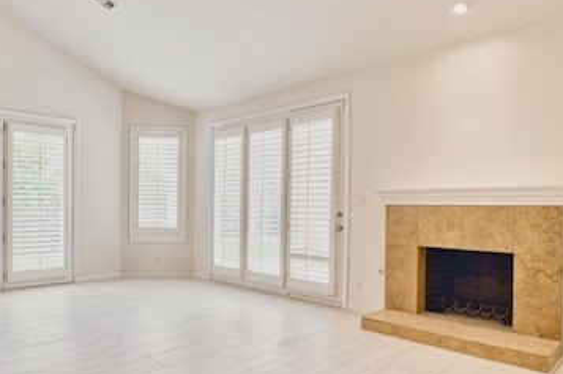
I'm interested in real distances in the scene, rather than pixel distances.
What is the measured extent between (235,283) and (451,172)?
151 inches

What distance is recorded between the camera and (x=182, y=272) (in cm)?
771

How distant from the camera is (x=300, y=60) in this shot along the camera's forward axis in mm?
5361

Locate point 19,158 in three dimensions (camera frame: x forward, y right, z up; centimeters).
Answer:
(659, -363, 37)

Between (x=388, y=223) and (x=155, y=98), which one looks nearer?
(x=388, y=223)

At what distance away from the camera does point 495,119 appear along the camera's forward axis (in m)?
4.07

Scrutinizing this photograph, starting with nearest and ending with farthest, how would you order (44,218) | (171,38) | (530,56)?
(530,56), (171,38), (44,218)

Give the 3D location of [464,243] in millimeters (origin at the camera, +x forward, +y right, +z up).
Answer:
(3982, 1698, -531)

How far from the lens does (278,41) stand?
5.08 meters

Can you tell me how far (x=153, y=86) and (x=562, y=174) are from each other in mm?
5728

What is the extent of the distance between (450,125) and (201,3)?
2841 mm

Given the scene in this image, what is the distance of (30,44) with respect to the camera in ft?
21.9

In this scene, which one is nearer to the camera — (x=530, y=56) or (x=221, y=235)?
(x=530, y=56)

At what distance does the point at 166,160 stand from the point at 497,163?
213 inches

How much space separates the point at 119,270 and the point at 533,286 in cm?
631

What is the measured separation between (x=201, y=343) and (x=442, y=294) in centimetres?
255

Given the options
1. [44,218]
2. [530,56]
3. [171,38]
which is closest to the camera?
[530,56]

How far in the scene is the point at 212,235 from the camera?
7330mm

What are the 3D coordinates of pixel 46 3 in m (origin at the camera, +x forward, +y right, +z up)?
(5.77, -2.80, 2.18)

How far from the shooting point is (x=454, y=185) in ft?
14.2

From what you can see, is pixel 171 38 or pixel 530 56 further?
pixel 171 38

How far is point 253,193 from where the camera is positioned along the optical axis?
21.6 ft

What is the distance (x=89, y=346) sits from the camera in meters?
3.84
